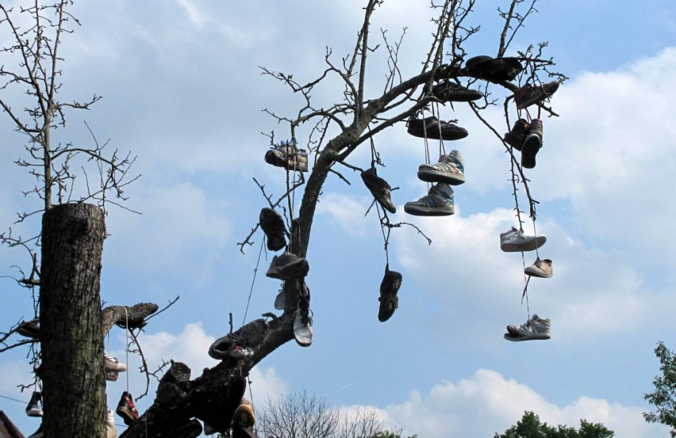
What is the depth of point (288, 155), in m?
5.879
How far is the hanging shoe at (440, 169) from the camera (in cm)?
539.5
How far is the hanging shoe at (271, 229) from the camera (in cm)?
520.3
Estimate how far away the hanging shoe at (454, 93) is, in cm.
513.7
